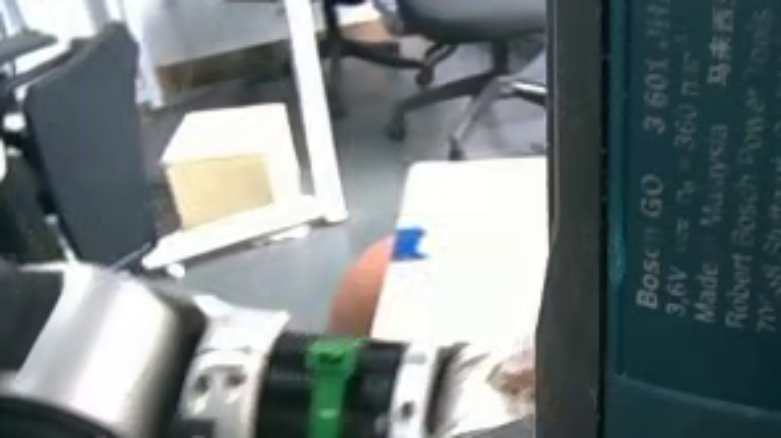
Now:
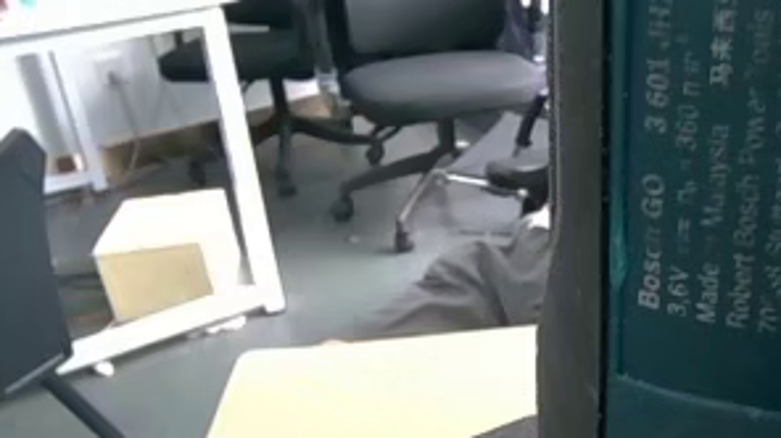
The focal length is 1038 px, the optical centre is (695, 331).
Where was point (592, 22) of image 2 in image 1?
on the gripper
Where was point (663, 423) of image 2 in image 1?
on the gripper
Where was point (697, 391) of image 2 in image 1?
on the gripper
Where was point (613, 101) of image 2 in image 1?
on the gripper
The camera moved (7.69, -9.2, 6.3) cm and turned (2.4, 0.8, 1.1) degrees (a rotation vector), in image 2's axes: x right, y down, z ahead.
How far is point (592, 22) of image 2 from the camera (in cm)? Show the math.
Match in image 1: it moves with the camera, so can't triangulate
Depth by eye ≈ 6.1 cm
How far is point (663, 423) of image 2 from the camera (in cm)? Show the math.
Match in image 1: it moves with the camera, so can't triangulate
Depth by eye ≈ 6.6 cm
